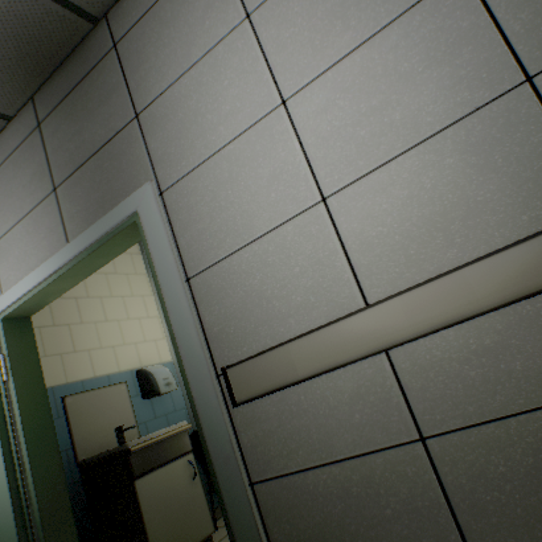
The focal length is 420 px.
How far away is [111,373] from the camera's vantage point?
3.96 meters

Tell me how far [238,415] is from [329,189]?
42.6 inches

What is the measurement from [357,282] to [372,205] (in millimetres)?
303

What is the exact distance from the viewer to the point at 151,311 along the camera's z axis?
4630 millimetres

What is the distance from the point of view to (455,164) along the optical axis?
144 cm

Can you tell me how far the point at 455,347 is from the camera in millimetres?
1432

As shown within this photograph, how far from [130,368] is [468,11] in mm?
3839

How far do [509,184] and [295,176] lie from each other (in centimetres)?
83

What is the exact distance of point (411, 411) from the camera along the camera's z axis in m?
1.51

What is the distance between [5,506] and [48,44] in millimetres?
2819

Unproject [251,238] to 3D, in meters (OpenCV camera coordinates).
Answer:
(-0.08, -0.15, 1.92)

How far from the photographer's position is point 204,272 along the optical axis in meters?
2.07

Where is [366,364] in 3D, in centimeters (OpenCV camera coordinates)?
(37, 36, 161)

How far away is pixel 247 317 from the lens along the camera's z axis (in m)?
1.92

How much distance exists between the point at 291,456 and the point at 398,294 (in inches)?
32.9

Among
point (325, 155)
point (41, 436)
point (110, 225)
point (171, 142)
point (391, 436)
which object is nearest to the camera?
point (391, 436)

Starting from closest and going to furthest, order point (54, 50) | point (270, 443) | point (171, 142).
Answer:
point (270, 443)
point (171, 142)
point (54, 50)

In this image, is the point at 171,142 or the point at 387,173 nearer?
the point at 387,173

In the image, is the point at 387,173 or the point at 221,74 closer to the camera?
the point at 387,173

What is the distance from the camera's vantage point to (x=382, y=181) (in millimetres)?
1588

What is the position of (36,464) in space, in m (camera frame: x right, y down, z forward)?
(-1.49, 1.24, 2.83)

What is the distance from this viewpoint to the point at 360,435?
5.30 feet

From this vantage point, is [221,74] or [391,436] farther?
[221,74]
